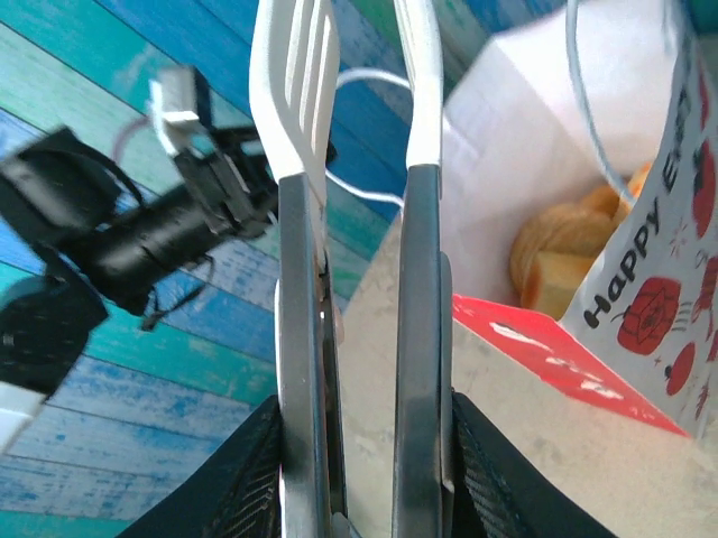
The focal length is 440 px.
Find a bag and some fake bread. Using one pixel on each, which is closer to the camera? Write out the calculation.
Bag: pixel (632, 350), depth: about 23.7 cm
Fake bread: pixel (567, 229), depth: about 33.6 cm
Compare the depths: 23.7 < 33.6
Closer: bag
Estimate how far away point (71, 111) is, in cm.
52.2
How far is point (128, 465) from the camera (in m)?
0.678
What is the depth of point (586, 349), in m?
0.216
